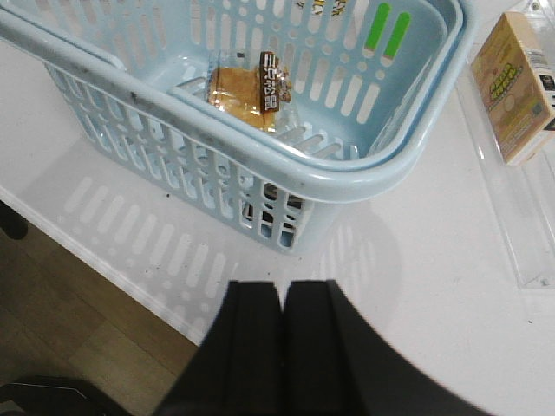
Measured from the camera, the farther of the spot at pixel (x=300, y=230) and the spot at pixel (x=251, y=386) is the spot at pixel (x=300, y=230).
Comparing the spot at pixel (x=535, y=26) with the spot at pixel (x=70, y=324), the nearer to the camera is the spot at pixel (x=535, y=26).
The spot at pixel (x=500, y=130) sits 48.2 centimeters from the camera.
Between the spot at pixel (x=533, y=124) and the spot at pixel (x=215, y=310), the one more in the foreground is the spot at pixel (x=215, y=310).
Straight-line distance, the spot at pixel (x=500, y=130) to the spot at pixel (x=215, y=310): 36.8 centimeters.
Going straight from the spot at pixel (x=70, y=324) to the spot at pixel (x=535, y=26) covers 110.1 centimeters.
